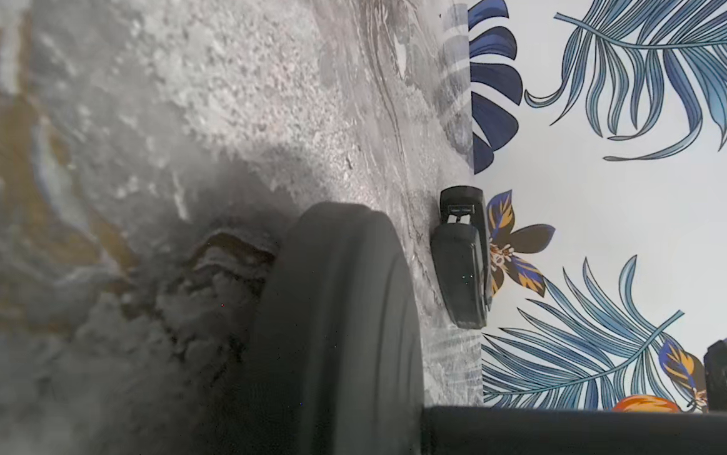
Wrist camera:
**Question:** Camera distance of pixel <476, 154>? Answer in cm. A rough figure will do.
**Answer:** 55 cm

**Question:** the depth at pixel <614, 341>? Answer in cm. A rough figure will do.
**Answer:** 50 cm

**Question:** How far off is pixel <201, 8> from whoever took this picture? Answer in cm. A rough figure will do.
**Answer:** 8 cm

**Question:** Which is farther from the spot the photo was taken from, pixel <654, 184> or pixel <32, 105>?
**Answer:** pixel <654, 184>

